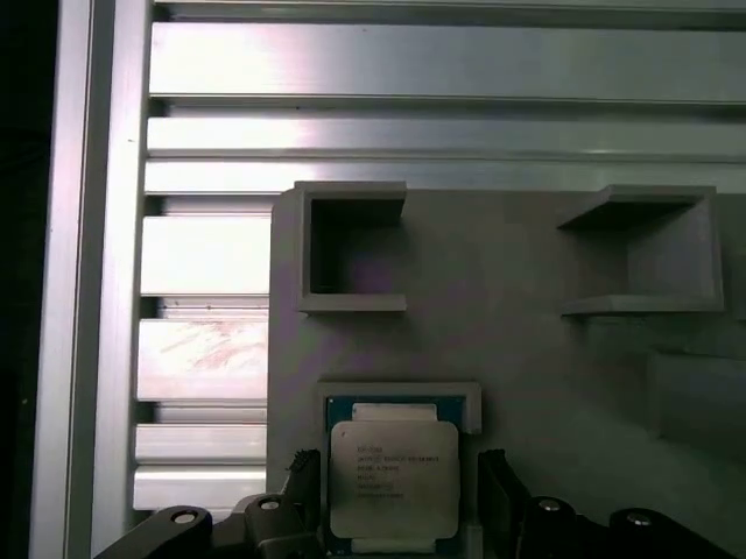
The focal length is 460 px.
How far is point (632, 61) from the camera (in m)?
0.187
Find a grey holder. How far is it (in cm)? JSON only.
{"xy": [656, 232], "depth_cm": 15.6}
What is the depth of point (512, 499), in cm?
12.2
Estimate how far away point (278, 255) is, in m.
0.174
